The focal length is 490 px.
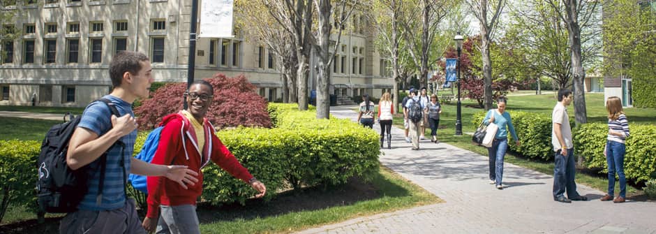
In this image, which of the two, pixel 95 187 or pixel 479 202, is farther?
pixel 479 202

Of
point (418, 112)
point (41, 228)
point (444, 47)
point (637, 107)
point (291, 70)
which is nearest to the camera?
point (41, 228)

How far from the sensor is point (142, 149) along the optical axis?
385 cm

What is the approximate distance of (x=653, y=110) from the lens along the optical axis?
3675cm

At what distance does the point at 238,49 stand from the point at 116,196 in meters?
31.3

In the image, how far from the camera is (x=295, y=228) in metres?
6.27

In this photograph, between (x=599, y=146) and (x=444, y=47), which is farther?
(x=444, y=47)

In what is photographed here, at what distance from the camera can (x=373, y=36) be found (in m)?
48.8

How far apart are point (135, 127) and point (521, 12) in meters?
25.0

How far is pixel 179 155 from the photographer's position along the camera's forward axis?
3.71 m

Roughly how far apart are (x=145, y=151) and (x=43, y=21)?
35.6 meters

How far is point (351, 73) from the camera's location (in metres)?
47.1

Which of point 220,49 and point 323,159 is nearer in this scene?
point 323,159

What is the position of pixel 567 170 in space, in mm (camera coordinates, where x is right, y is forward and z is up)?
(3919, 8070, -867)

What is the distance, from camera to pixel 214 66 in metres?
31.5

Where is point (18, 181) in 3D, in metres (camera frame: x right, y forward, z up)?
(-3.43, 5.46, -0.72)

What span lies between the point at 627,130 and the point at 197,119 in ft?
22.7

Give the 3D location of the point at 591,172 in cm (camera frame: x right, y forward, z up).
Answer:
(578, 1084, -121)

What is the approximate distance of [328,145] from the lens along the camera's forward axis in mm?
7703

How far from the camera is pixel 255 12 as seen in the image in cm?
2431

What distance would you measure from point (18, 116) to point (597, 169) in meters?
24.4

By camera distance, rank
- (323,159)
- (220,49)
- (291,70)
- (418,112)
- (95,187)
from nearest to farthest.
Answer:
(95,187), (323,159), (418,112), (291,70), (220,49)

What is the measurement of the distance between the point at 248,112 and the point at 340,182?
5485mm
